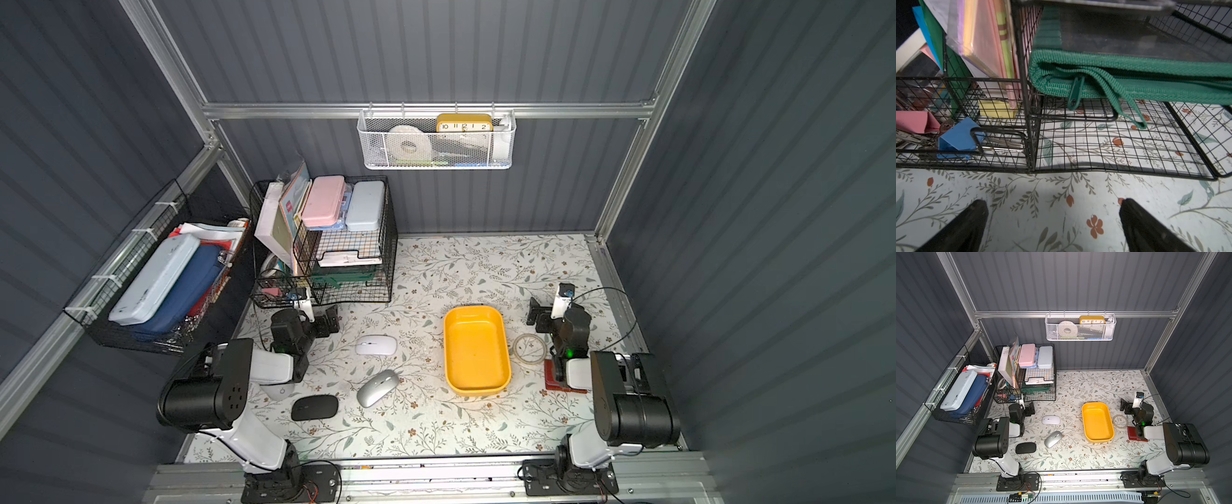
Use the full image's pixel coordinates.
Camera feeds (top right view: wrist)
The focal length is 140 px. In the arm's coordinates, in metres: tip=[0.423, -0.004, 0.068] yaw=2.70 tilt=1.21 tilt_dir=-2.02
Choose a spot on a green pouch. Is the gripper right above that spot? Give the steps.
Green pouch: pixel (1155, 65)
Where the gripper would land: (1051, 223)
Gap right in the picture: about 0.067 m
Gap up in the picture: about 0.062 m
Picture right, in the arm's axes = (cos(yaw), sin(yaw)) = (cos(2.70), sin(2.70)) = (-0.904, 0.427)
Picture up, in the arm's axes = (-sin(yaw), cos(yaw)) = (-0.427, -0.904)
Move = gap right * picture right + gap up * picture up = 0.067 * (-0.904, 0.427) + 0.062 * (-0.427, -0.904) = (-0.087, -0.027) m
Target = tip + move = (0.423, -0.004) + (-0.087, -0.027) = (0.336, -0.031) m
Distance to move = sqrt((-0.087)^2 + (-0.027)^2) = 0.091 m
Lined up (within 0.02 m)? 0.091 >= 0.02, so no
